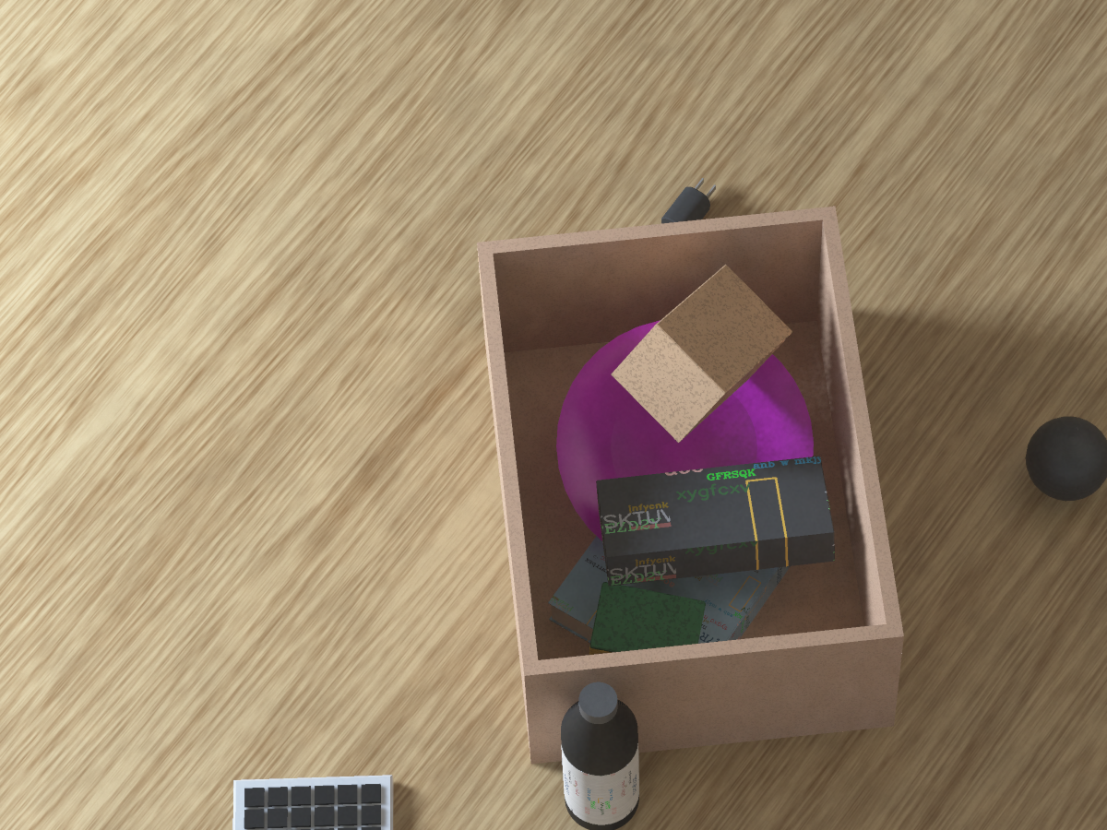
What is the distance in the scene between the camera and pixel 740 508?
3.34m

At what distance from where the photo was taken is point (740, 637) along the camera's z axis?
3.41 m

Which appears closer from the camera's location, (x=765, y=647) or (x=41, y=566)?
(x=765, y=647)

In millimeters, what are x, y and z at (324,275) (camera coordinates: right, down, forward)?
(-201, -123, 3593)

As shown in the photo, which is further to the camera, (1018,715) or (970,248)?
(970,248)

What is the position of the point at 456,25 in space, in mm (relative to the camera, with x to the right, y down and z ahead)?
(-88, -353, 3717)

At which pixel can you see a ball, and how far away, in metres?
[1067, 458], 3.410 metres

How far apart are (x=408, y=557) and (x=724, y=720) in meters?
0.32

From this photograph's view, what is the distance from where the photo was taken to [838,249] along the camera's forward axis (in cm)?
339.4

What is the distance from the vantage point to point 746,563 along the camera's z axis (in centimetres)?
333.8

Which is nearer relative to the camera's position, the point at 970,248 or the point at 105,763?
the point at 105,763

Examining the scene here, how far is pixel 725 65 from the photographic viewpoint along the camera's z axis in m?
3.69

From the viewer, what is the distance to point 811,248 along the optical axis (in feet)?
11.31

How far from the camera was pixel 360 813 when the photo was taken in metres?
3.33

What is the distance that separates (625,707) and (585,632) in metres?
0.18

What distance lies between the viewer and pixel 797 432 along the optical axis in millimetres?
3429

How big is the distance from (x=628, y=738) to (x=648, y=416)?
0.34 metres

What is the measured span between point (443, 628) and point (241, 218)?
0.45m

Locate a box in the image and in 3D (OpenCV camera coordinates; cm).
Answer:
(701,352), at (12.0, -5.0, 331.6)
